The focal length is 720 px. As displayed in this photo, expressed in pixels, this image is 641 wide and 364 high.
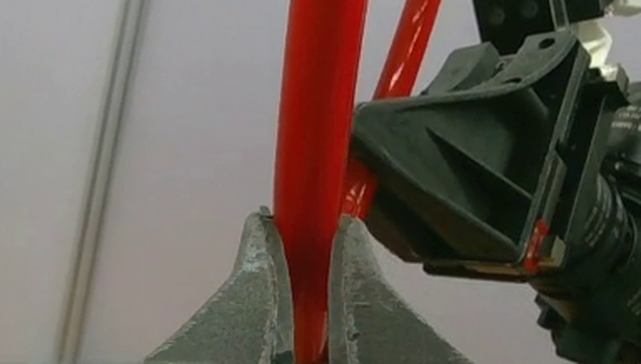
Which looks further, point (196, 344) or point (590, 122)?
point (590, 122)

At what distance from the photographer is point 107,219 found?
1087 millimetres

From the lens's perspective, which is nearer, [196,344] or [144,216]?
[196,344]

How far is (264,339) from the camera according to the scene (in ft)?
0.285

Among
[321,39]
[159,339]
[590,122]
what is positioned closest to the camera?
[321,39]

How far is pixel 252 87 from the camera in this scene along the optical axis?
980 mm

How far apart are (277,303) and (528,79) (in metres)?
0.191

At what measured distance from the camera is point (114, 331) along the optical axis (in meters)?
1.083

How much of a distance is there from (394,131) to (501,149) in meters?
0.053

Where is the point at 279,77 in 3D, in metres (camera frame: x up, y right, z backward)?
(0.140, -0.055, -0.964)

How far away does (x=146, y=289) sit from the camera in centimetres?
106.0

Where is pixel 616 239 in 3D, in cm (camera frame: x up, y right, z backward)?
(-2.4, 12.6, -30.6)

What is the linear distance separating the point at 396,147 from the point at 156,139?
0.859m

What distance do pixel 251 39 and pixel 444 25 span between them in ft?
0.899

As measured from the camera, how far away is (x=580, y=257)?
0.298m

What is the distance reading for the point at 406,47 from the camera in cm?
24.5

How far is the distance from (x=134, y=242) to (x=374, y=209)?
34.20 inches

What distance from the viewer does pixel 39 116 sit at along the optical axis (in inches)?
37.62

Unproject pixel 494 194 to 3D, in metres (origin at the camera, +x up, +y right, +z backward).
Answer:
(-0.004, 0.062, -0.258)

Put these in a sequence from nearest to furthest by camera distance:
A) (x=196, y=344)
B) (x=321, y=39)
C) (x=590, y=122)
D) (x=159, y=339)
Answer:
(x=196, y=344) → (x=321, y=39) → (x=590, y=122) → (x=159, y=339)

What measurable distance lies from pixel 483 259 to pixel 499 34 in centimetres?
13.0

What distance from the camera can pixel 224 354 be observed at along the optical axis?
0.081 metres
